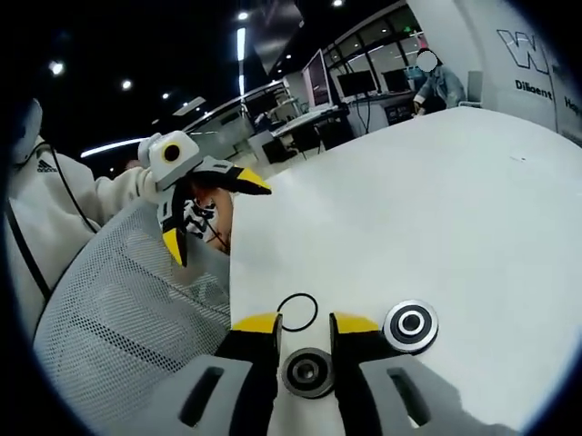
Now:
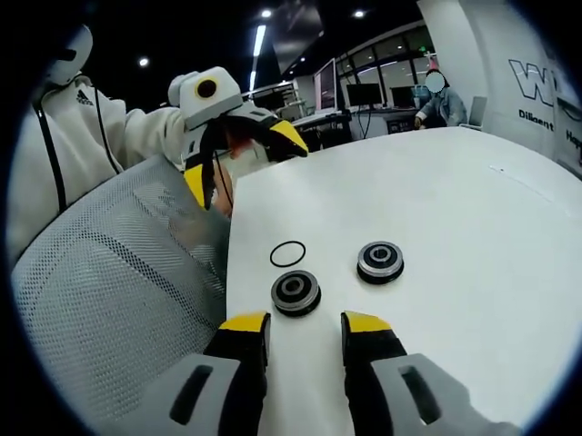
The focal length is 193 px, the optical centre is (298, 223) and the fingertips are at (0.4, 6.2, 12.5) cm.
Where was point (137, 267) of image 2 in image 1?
[133, 352]
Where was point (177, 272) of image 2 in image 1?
[177, 344]
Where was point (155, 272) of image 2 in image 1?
[154, 353]
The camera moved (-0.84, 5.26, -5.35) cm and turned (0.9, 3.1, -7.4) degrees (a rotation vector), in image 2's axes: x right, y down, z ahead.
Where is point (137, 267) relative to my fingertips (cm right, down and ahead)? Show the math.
In image 1: (133, 352)
Lens distortion: too large to triangulate
Depth by eye ≈ 13.4 cm
Right of the camera ≈ -15.5 cm
Down from the camera ≈ 4.3 cm
From the fingertips = (right, down, depth) − fingertips = (-15.5, 4.3, 13.4) − (0.4, 6.2, 12.5) = (-15.9, -1.9, 0.9) cm
Between the fingers? no
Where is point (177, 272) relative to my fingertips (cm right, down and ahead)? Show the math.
In image 1: (177, 344)
Lens distortion: too large to triangulate
Depth by eye ≈ 18.4 cm
Right of the camera ≈ -13.8 cm
Down from the camera ≈ 5.6 cm
From the fingertips = (right, down, depth) − fingertips = (-13.8, 5.6, 18.4) − (0.4, 6.2, 12.5) = (-14.2, -0.6, 5.9) cm
Between the fingers? no
